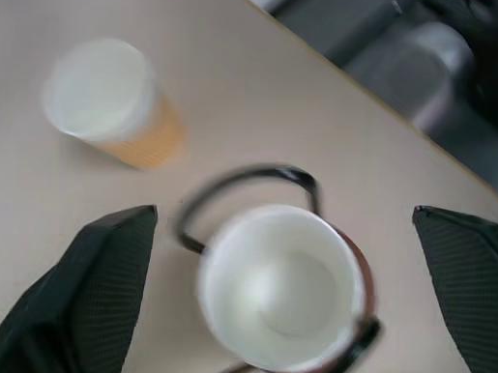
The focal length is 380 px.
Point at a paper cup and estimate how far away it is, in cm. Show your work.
Position in the image: (103, 100)
Edges: (98, 147), (141, 55)
Apparent span = √((141 − 98)² + (147 − 55)²) = 102 px
Physical span ≈ 6.5 cm
Depth = focal length × physical span ÷ apparent span = 380 × 6.5 ÷ 102 = 24.2 cm
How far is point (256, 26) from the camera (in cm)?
33.2
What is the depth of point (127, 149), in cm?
26.4
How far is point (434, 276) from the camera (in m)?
0.095
